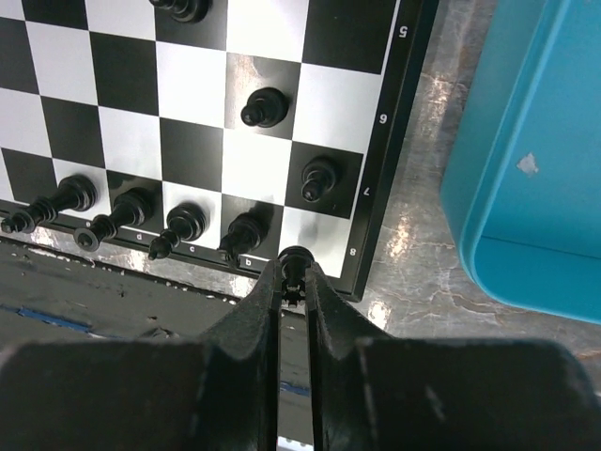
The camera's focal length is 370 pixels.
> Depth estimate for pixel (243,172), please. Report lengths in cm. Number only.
17.1
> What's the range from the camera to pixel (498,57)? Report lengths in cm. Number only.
12.2
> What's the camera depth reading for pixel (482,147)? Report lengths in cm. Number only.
12.0
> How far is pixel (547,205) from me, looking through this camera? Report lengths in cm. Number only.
16.2
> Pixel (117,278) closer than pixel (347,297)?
no
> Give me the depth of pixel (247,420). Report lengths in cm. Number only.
5.9
